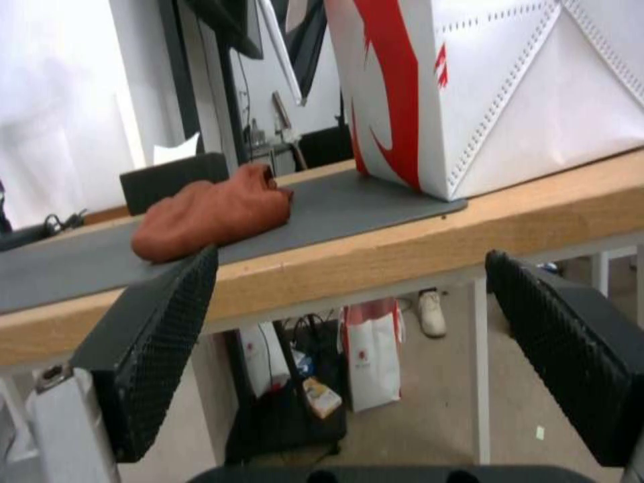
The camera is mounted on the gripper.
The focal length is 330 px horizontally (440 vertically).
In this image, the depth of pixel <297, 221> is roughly 311 mm.
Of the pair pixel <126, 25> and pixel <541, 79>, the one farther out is pixel <126, 25>.
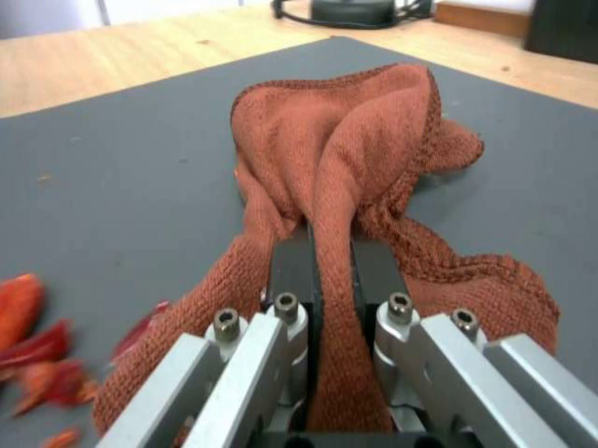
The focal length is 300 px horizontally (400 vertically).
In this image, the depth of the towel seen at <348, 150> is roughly 131 mm.
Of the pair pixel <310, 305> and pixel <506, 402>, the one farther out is pixel <310, 305>.
